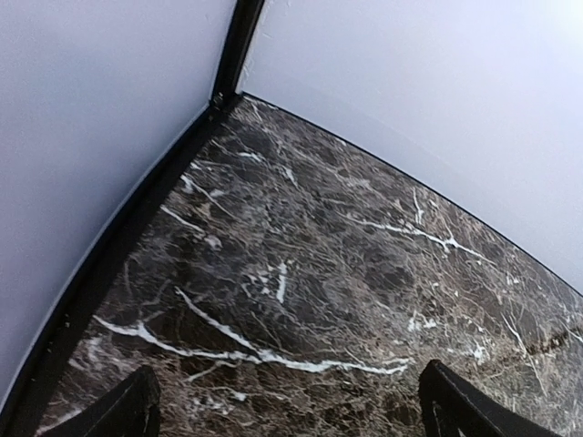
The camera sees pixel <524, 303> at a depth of 394 mm.
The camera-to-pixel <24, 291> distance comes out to 168 mm.
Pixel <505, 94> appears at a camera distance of 337 mm.
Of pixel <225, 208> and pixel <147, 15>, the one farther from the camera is pixel <225, 208>.
